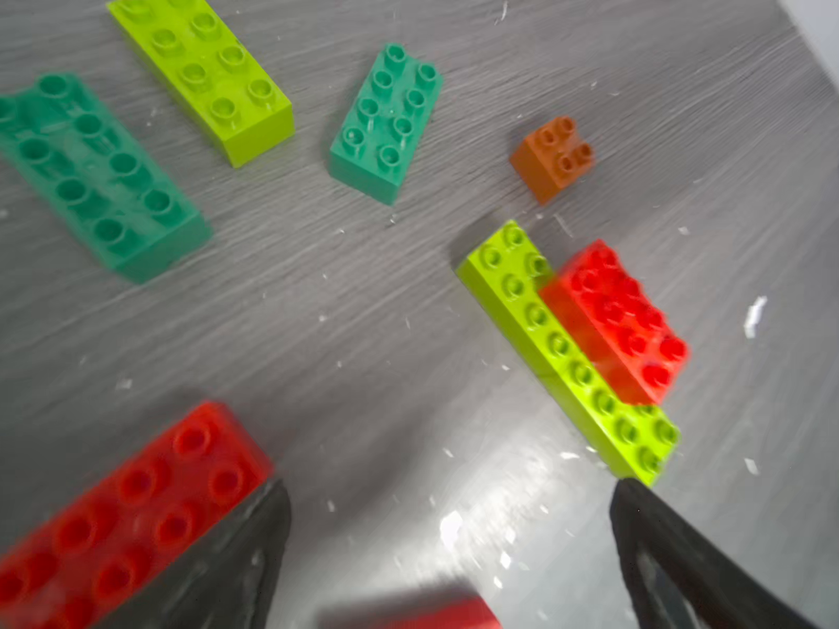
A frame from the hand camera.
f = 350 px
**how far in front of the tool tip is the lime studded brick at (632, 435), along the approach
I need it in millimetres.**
about 54 mm

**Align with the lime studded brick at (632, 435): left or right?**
right

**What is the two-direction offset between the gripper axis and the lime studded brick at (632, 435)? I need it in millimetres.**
right 85 mm, down 34 mm

